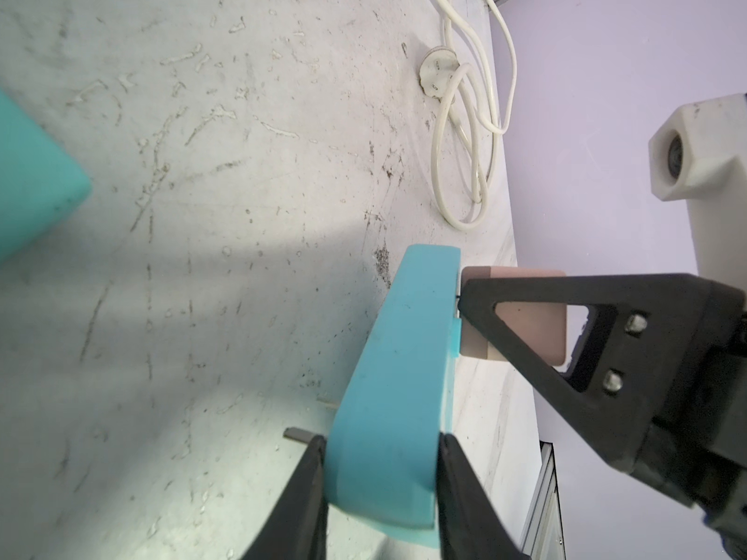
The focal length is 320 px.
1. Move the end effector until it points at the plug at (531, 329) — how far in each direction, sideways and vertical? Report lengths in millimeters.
66 mm to the right, 6 mm up
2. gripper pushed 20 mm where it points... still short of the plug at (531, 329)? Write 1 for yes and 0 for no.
1
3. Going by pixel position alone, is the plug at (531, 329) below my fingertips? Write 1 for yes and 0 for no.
0
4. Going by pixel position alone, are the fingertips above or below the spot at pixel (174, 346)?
below
